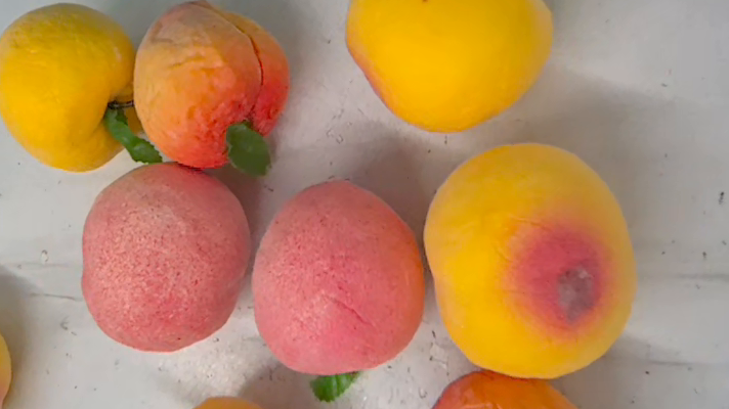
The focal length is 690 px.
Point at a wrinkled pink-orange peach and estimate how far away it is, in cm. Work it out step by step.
Position in the image: (214, 76)
Opposite edges: (173, 160), (239, 15)
Span in pixels = √((239 − 173)² + (160 − 15)²) = 159 px
Real span ≈ 6.7 cm
Distance from the camera = focal length × real span / span in pixels = 690 × 6.7 / 159 = 29.1 cm
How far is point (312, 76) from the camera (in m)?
0.338
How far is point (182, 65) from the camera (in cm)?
29.1
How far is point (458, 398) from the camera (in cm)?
25.8
